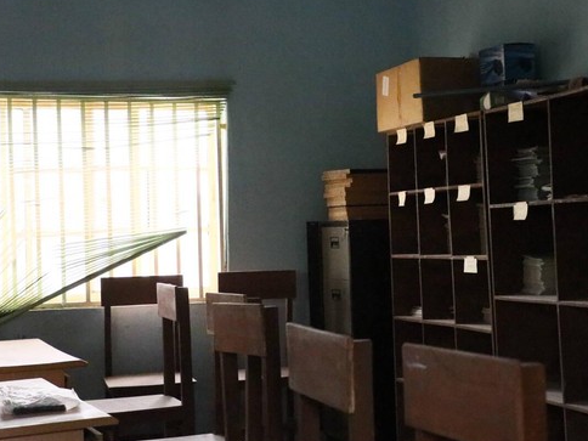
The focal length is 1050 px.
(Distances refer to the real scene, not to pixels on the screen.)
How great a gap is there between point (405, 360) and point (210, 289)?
4.49 m

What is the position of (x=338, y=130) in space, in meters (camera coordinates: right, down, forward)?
(0.28, -0.56, 6.57)

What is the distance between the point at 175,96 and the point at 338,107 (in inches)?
40.1

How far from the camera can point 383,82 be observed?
574 cm

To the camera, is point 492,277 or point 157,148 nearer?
point 492,277

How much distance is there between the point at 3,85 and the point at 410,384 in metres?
4.61

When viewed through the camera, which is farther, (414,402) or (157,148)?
(157,148)

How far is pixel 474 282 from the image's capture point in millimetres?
5140

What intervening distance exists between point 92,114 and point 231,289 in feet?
4.23

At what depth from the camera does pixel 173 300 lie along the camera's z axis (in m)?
4.54

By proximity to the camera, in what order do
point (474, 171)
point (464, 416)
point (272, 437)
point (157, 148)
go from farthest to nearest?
point (157, 148), point (474, 171), point (272, 437), point (464, 416)

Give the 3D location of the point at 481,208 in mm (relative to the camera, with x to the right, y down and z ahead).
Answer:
(917, -60, 5099)

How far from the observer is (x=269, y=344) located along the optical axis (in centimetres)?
292

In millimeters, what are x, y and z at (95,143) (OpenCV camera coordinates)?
(-1128, -437, 6138)

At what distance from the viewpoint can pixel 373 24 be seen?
6.65m

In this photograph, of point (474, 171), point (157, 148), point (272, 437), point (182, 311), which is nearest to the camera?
point (272, 437)

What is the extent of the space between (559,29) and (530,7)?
315 millimetres

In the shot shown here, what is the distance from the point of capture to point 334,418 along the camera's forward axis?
20.3 ft

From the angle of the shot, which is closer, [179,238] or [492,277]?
[492,277]

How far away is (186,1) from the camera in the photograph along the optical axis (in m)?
6.30

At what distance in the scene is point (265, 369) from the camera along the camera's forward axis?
290 cm

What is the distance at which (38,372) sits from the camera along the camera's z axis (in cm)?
437

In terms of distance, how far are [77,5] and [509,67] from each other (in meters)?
2.56
